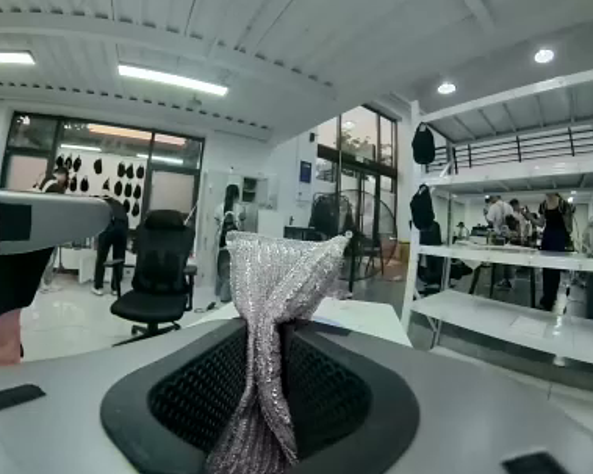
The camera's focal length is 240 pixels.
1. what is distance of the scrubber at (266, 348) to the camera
About 0.3 ft.
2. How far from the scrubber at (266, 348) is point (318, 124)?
About 11.8 ft.
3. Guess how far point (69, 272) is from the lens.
About 8.2 ft.
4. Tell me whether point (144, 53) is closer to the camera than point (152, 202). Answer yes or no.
Yes.
